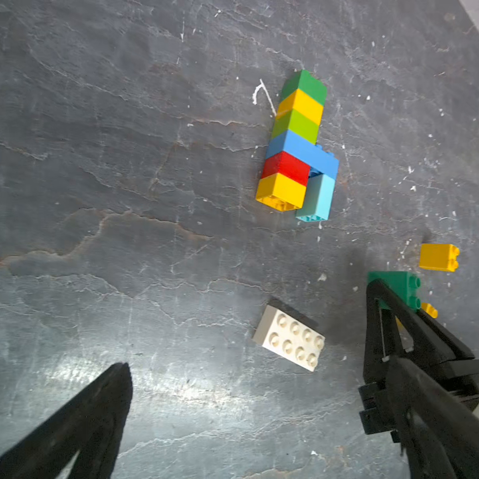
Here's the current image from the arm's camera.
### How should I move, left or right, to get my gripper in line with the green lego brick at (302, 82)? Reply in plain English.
Right, that's it.

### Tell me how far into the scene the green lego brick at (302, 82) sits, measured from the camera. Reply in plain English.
Approximately 0.240m.

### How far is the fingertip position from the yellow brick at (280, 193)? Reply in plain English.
Approximately 0.152m.

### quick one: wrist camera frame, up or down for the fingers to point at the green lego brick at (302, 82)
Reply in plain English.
Up, as the camera sees it.

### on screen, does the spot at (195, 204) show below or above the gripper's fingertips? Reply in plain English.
In the camera image, the spot at (195, 204) is above the gripper's fingertips.

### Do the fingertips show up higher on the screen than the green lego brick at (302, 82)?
No.

